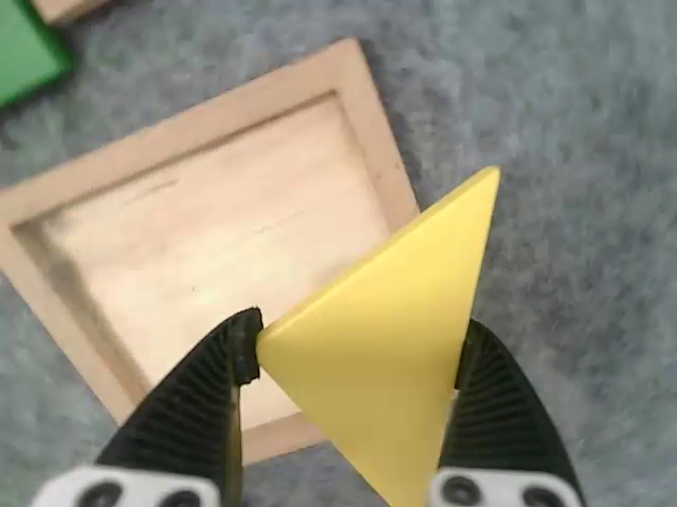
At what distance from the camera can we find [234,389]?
9.9 centimetres

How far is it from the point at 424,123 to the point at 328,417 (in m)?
0.090

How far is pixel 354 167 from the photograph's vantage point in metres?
0.147

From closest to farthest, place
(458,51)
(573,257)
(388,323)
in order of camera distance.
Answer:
(388,323), (458,51), (573,257)

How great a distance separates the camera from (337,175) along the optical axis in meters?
0.148

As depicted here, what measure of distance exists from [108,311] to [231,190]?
60mm

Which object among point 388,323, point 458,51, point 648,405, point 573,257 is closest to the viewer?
point 388,323

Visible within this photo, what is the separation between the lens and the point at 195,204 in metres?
0.150

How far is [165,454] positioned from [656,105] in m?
0.163

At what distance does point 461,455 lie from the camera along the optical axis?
0.083 metres

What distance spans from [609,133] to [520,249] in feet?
0.147

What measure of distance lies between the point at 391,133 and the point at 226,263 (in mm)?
67

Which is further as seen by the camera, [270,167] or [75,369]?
[75,369]

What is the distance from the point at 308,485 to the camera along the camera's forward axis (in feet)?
0.671

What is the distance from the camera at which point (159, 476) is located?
0.246 ft

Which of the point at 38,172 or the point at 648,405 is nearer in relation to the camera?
the point at 38,172

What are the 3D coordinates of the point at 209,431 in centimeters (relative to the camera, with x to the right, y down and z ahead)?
(-2.2, 3.3, 8.6)

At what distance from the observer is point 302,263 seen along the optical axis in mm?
158

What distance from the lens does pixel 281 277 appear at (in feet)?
0.526

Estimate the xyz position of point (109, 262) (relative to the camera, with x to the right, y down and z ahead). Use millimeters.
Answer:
(-72, 5, 156)

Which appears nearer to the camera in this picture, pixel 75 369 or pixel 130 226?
pixel 130 226

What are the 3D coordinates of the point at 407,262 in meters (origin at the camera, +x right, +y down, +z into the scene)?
(0.016, 0.003, 0.105)

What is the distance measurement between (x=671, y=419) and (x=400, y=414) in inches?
6.14
